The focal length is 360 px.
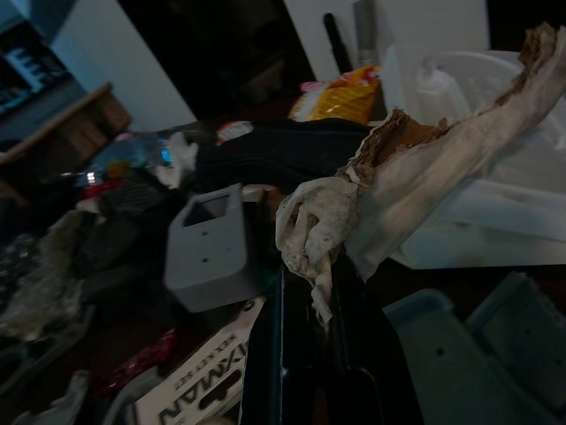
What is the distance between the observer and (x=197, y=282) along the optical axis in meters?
0.188

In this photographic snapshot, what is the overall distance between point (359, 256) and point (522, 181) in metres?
0.093

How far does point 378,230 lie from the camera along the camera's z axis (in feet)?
0.356

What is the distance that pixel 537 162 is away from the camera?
0.542 feet

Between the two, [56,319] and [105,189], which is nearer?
[56,319]

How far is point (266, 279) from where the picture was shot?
21.5 centimetres

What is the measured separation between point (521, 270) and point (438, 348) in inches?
2.41

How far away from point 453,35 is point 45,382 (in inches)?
22.15

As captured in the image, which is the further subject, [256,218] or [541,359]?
[256,218]

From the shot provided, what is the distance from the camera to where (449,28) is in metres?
0.447

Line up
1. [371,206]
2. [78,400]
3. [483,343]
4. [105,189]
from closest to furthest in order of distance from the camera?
1. [371,206]
2. [483,343]
3. [78,400]
4. [105,189]

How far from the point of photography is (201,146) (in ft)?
1.240

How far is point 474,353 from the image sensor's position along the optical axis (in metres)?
0.142

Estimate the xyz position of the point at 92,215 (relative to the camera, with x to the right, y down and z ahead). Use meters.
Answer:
(-0.169, 0.007, 0.315)

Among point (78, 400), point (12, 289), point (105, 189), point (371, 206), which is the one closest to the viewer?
point (371, 206)

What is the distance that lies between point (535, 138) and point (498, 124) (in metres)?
0.083

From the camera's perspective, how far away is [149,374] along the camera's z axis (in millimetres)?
228

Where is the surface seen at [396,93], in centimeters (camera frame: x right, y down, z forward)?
(7.2, -7.3, 22.7)

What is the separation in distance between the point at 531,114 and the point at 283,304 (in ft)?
0.369

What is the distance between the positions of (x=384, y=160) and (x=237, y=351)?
0.159 meters

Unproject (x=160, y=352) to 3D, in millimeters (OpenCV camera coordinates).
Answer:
(-84, 98, 242)

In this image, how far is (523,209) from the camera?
5.69 inches

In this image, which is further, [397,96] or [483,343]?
[397,96]
